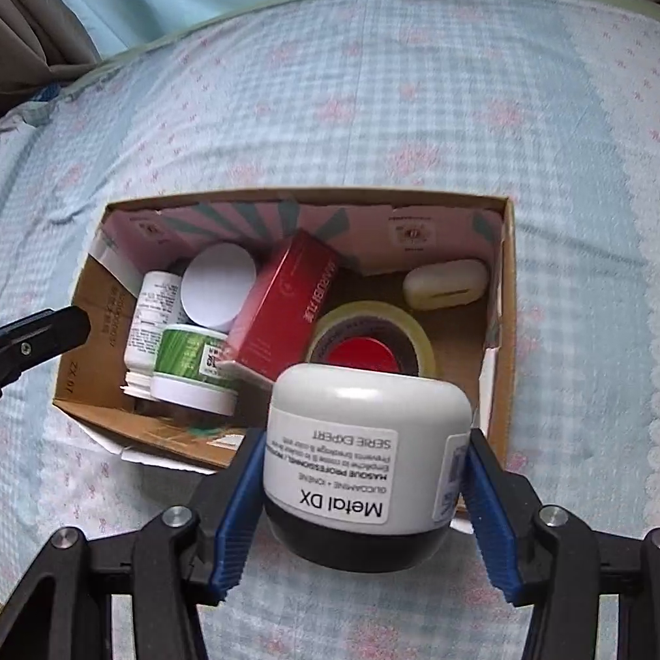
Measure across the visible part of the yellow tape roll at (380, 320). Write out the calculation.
True span ≈ 7.6 cm
Opposite edges: (315, 327), (430, 342)
Apparent span = √((430 - 315)² + (342 - 327)²) = 116 px
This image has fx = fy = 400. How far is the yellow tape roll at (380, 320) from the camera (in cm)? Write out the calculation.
Distance = focal length · true span / apparent span = 400 · 7.6 / 116 = 26.2 cm
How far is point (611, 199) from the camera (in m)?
0.28
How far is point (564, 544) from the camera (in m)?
0.06
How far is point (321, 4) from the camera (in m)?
0.42
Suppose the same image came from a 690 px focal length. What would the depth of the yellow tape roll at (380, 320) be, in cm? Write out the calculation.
Distance = focal length · true span / apparent span = 690 · 7.6 / 116 = 45.2 cm
